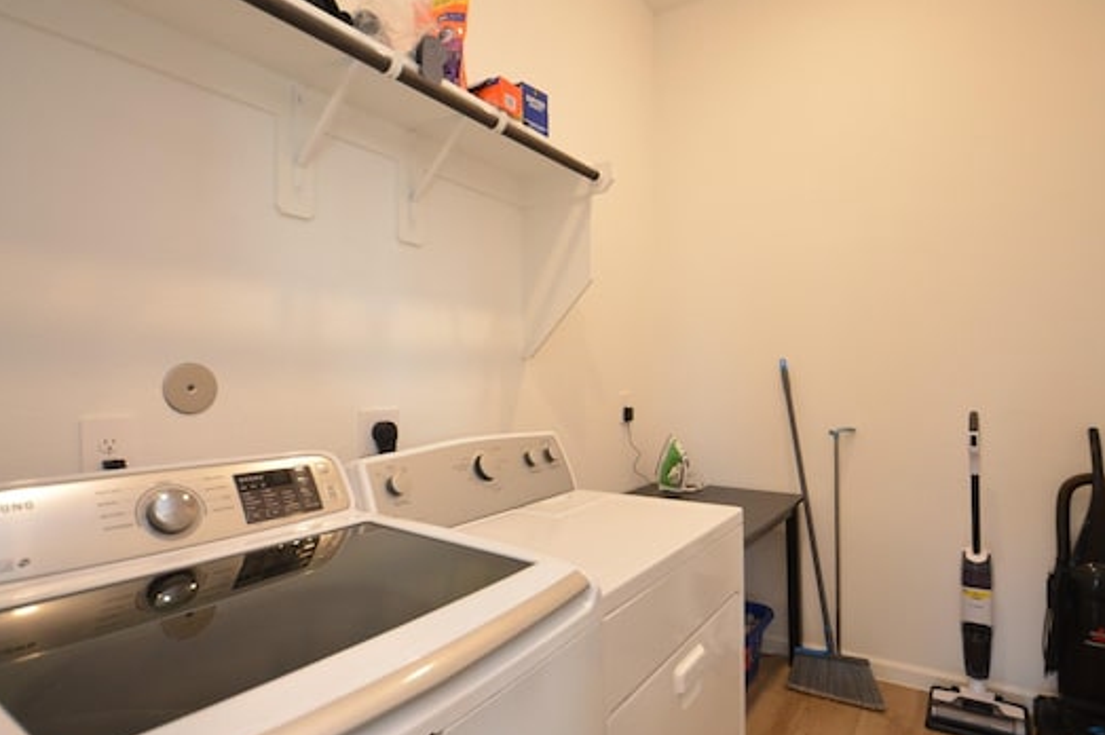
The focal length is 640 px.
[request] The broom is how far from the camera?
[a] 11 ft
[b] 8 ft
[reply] [b]
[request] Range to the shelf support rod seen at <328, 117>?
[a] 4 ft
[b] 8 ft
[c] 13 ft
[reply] [a]
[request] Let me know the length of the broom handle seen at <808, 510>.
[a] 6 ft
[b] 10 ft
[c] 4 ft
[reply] [c]
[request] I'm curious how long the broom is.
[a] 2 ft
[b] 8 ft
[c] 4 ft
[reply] [c]
